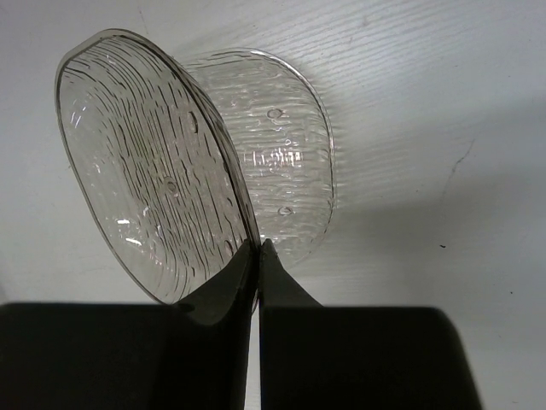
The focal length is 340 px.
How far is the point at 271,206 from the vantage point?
0.234 metres

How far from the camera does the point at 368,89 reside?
188 millimetres

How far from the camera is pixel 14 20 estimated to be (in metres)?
0.267

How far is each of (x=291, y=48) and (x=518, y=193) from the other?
5.89 inches

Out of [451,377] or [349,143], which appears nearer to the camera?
[451,377]

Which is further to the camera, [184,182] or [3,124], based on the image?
[3,124]

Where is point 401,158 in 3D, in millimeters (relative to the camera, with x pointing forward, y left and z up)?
(193, -74, 30)

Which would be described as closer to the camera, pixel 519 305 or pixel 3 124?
pixel 519 305

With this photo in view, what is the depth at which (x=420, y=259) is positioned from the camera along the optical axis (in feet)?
0.681

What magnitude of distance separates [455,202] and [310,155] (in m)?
0.089

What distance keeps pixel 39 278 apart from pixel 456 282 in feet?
1.352

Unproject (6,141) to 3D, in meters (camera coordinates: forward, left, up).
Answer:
(0.318, 0.257, 0.066)

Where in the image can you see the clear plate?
(153, 171)

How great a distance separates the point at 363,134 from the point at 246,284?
134mm

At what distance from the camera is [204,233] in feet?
0.598

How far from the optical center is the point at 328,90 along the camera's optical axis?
0.196 metres

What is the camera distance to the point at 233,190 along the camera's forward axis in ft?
0.560

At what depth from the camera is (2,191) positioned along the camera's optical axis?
0.346m
